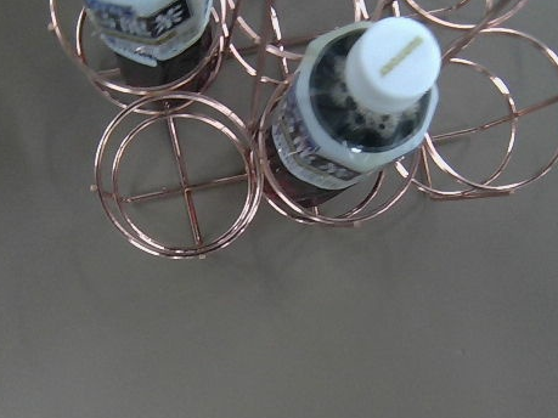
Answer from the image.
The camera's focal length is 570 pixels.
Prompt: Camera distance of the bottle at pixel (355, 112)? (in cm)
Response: Around 24.0 cm.

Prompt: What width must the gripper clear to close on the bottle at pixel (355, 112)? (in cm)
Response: Just about 6.4 cm.

